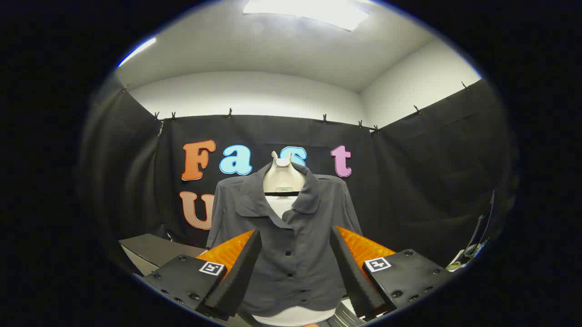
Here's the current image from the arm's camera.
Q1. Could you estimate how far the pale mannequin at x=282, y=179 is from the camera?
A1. 45 cm

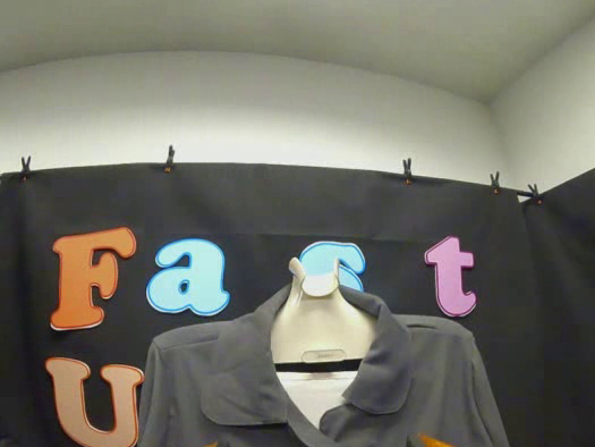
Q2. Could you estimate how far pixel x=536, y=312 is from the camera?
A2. 108 cm

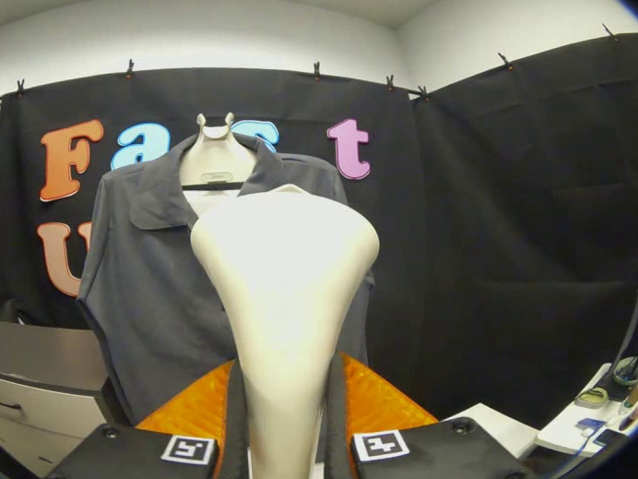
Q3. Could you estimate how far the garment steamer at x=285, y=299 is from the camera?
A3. 13 cm

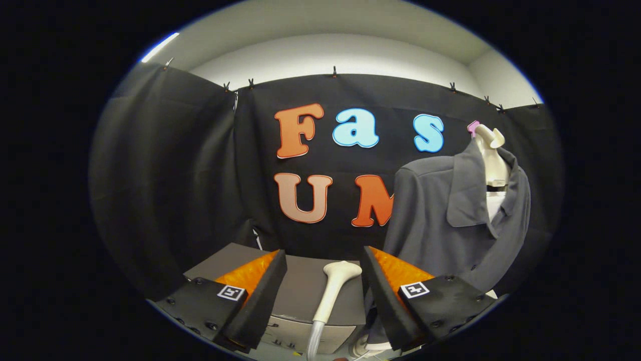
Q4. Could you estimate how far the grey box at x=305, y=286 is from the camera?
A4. 39 cm

